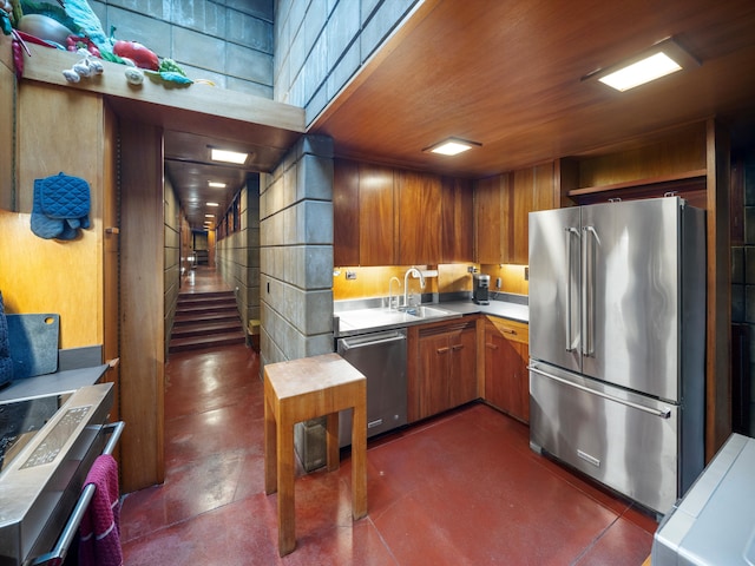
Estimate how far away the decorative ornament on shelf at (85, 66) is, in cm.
159.5
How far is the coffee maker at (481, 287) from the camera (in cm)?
355.5
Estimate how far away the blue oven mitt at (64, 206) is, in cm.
156.4
